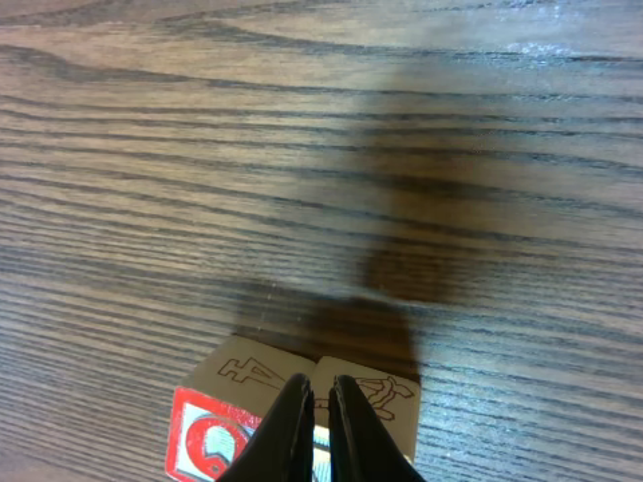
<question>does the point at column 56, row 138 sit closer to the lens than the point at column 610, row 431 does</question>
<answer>no</answer>
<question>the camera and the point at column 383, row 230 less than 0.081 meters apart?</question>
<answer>no</answer>
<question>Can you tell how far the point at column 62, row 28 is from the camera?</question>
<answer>0.128 meters</answer>
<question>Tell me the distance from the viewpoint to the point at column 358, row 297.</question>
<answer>0.122 meters</answer>
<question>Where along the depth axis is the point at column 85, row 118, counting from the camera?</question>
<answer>0.133 meters</answer>
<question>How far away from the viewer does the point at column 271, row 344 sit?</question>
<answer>0.133 meters</answer>
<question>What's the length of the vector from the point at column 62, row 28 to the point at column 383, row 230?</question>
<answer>0.113 meters</answer>
